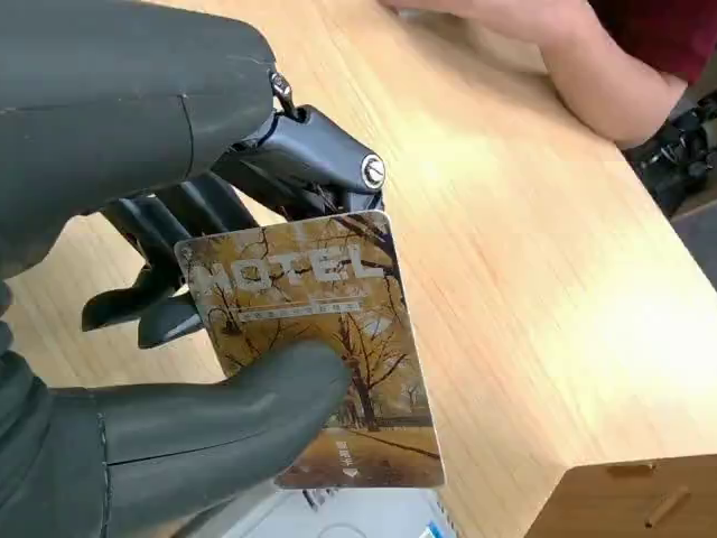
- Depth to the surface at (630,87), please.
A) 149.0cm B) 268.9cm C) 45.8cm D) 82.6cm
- C
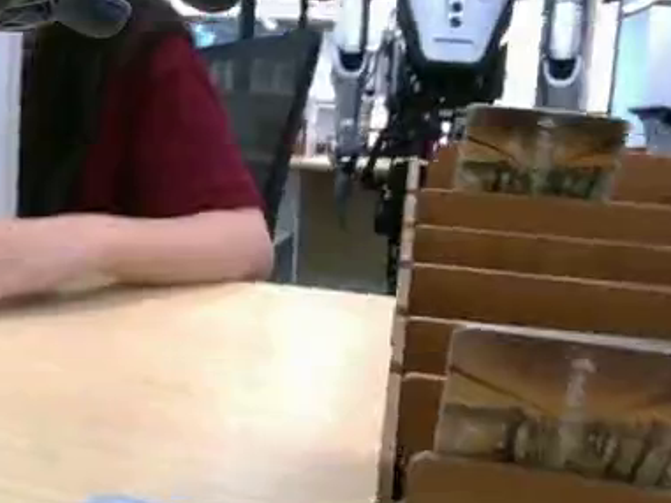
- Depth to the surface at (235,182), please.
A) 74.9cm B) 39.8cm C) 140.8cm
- A
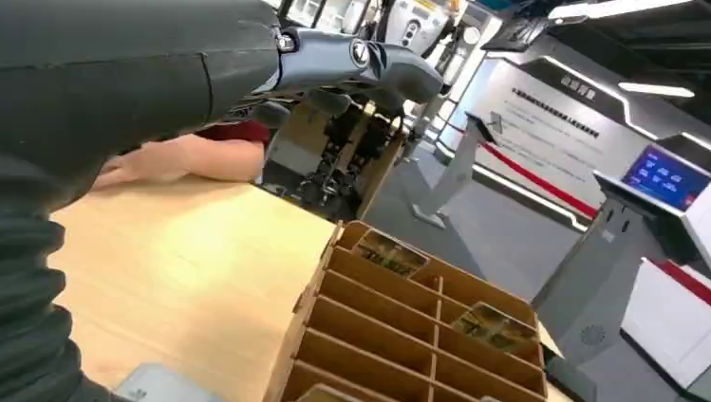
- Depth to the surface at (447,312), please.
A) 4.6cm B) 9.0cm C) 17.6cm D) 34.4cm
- D
